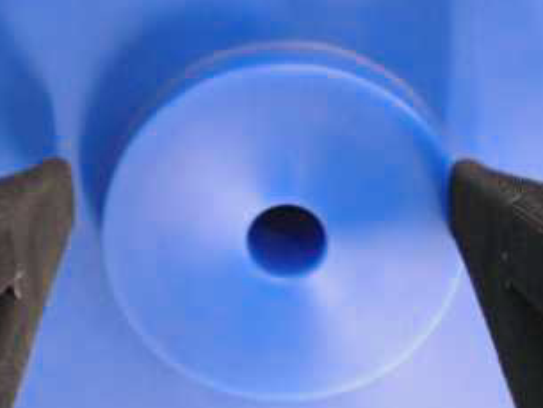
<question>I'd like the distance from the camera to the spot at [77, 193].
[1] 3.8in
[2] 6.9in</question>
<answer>[2] 6.9in</answer>
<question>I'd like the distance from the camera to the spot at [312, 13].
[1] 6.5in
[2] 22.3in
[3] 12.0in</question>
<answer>[1] 6.5in</answer>
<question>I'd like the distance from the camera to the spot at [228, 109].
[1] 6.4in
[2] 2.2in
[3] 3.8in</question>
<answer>[1] 6.4in</answer>
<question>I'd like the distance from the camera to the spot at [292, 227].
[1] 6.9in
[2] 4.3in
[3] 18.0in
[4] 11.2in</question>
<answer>[1] 6.9in</answer>
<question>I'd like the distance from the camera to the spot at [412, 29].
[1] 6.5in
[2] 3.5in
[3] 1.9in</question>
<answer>[1] 6.5in</answer>
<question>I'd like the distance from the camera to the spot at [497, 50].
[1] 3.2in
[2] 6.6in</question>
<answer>[2] 6.6in</answer>
